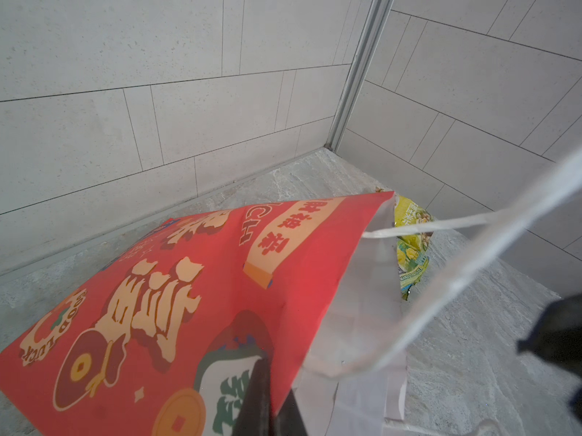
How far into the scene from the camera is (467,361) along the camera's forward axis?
38.6 cm

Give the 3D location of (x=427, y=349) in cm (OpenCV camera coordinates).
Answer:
(20.4, 18.7, 38.3)

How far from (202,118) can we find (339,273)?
0.424m

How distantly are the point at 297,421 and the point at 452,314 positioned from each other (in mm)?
473

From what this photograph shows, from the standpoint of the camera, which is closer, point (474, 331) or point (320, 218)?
point (320, 218)

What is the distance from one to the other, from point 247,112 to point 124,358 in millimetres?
472

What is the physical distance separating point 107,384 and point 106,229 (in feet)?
1.209

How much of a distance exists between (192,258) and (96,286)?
93 millimetres

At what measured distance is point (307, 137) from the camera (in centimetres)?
71.4

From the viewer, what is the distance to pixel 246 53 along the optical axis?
1.415 ft

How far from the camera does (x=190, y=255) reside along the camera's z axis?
147 millimetres

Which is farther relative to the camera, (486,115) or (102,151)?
(486,115)

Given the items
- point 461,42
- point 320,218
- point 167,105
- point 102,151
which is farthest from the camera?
point 461,42

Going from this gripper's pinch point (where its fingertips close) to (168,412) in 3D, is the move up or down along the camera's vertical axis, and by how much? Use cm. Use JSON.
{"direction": "down", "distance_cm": 2.0}

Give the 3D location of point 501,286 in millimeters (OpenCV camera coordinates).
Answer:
(404, 125, 506)

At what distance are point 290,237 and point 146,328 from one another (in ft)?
0.288

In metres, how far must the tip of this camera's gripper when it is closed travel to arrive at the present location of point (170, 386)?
0.045

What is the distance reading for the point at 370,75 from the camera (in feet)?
2.295

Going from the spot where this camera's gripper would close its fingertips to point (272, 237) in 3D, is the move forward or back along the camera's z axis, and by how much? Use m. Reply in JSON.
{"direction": "forward", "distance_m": 0.032}

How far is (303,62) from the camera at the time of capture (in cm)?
54.7

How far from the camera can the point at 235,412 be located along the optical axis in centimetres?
8.1

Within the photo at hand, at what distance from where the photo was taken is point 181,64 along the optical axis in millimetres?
361

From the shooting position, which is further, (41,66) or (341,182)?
(341,182)

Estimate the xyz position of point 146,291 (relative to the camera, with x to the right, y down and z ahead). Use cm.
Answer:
(-8.6, 4.1, 13.6)

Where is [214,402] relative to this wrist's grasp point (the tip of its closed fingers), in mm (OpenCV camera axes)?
(-20, 11, -7)

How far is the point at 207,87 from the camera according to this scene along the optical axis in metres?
0.409

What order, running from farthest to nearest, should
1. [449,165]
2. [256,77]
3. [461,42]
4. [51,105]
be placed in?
[449,165], [461,42], [256,77], [51,105]
